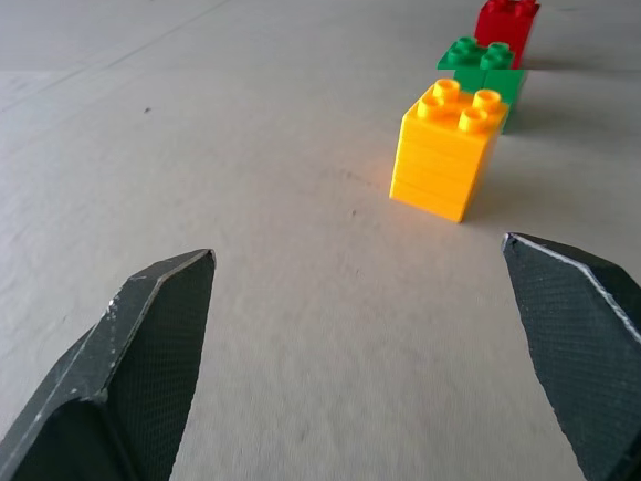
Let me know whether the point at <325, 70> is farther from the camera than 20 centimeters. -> yep
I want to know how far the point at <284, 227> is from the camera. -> about 17.6 centimeters
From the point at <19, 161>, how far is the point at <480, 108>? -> about 21.3 centimeters
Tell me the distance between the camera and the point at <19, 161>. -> about 20.9 centimeters
